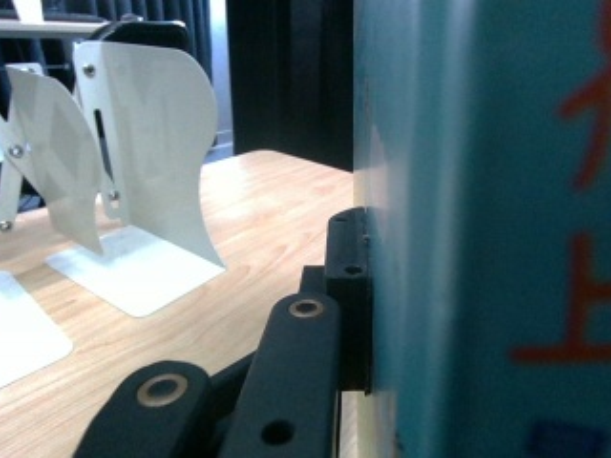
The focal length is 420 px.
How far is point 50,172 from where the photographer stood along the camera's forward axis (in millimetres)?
342

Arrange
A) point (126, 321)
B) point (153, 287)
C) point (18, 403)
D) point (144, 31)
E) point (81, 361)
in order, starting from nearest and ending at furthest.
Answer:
point (18, 403)
point (81, 361)
point (126, 321)
point (153, 287)
point (144, 31)

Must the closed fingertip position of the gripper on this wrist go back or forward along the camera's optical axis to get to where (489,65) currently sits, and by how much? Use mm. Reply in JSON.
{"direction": "back", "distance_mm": 78}

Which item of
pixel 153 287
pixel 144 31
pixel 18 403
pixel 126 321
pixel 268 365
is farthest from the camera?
pixel 144 31

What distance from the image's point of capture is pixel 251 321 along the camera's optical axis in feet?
1.001

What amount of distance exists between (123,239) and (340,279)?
1.202 feet

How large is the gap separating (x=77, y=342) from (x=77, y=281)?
0.077 meters

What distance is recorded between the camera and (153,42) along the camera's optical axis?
0.968 metres

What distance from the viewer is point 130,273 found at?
35.8 cm

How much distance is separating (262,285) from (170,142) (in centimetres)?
13.9

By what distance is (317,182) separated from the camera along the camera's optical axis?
0.562m

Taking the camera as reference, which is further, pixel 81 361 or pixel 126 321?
pixel 126 321

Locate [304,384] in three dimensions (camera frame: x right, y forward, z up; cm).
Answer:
(0.0, 6.3, -2.3)

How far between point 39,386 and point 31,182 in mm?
180

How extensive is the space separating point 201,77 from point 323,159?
1.368m

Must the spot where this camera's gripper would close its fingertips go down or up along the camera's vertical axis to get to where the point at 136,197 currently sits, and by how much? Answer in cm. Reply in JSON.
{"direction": "up", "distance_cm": 3.8}

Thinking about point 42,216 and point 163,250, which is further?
point 42,216

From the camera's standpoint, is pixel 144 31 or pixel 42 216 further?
pixel 144 31

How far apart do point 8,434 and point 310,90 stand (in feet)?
4.769

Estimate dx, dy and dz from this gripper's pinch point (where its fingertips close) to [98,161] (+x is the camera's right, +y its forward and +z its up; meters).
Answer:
(-0.159, 0.181, 0.053)

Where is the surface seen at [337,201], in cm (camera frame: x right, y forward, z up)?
(4.0, 50.7, 3.4)

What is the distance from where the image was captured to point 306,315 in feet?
0.263

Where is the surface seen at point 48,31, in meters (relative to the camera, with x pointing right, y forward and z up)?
(-0.749, 1.290, 0.581)

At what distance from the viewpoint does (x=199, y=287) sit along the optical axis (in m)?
0.343

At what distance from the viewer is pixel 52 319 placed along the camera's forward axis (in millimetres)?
306

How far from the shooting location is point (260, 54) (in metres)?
1.419

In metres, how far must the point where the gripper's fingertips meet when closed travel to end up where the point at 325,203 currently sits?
0.392
